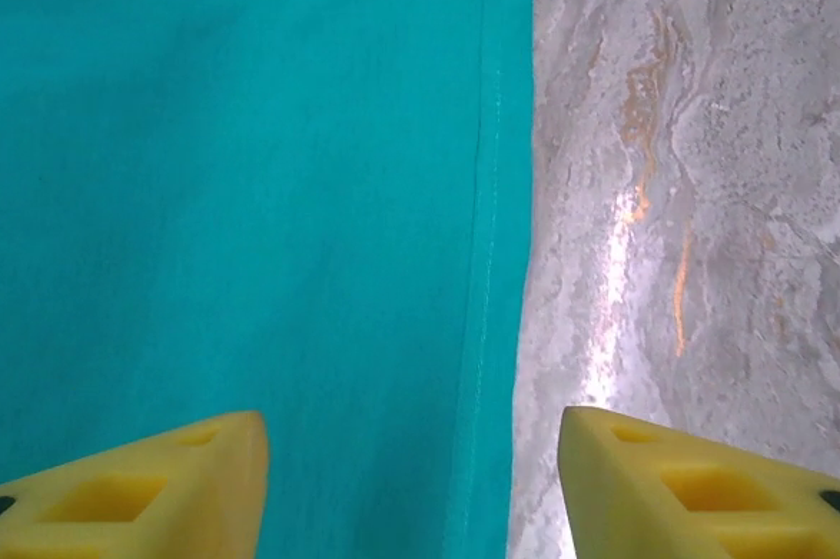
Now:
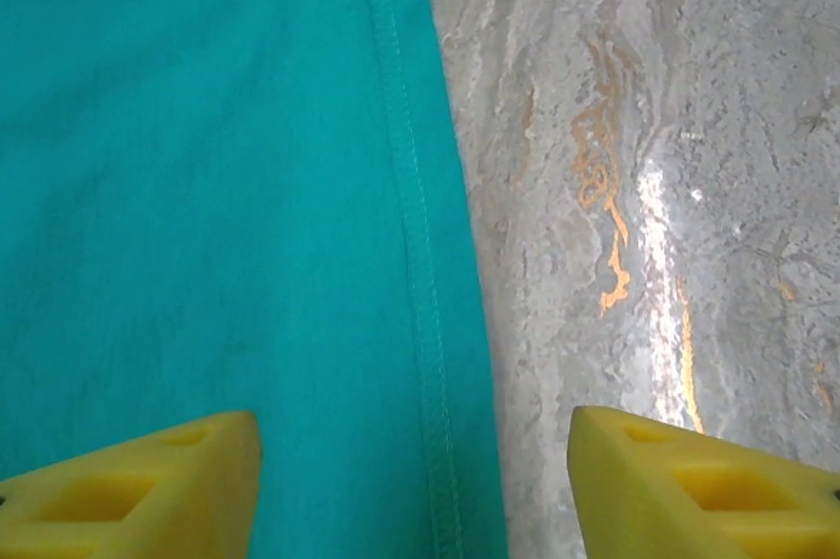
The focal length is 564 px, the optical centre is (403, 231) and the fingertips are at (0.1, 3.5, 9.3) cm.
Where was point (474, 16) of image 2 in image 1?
out of view
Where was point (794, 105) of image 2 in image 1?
[803, 102]
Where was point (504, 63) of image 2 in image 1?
[582, 13]
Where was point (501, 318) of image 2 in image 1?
[542, 212]
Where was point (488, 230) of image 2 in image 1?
[544, 142]
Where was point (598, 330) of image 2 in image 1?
[617, 239]
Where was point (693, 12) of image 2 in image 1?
[741, 10]
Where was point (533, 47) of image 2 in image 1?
[608, 6]
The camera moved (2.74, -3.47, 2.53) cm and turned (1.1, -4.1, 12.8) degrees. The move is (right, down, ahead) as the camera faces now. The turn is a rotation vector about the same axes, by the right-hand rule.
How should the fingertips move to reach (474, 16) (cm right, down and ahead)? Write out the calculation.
Match in image 1: out of view, so can't triangulate
Estimated depth ≈ 16.2 cm
Right of the camera = (x - centre x) × depth / focal length = (474 - 403) × 16.2 / 564 = 2.0 cm
Down from the camera = (y - centre y) × depth / focal length = (16 - 231) × 16.2 / 564 = -6.2 cm
From the fingertips = (right, down, depth) - fingertips = (2.0, -6.2, 16.2) - (0.1, 3.5, 9.3) = (1.9, -9.7, 6.9) cm
Would the fingertips close on that exact spot? no
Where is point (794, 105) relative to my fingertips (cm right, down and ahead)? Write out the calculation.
Match in image 1: (803, 102)
Lens distortion: small
Without the rotation = (803, 102) rotated by (-1.1, 4.1, -12.8) degrees = (824, 13)
Shift in y = 13 - 105 = -92 px
Pixels from centre = 13 - 231 = -218 px
Depth = (focal length × move down - pixels from centre × move ahead) / shift = (564 × (-3.47) - (-218) × 2.53) / (-92) = (-1957.08 - (-551.54)) / (-92) = -1405.54 / (-92) = 15.3 cm
Right of the camera ≈ 10.8 cm
Down from the camera ≈ -3.5 cm
From the fingertips = (right, down, depth) - fingertips = (10.8, -3.5, 15.3) - (0.1, 3.5, 9.3) = (10.7, -7.0, 6.0) cm
Would the fingertips close on that exact spot? no
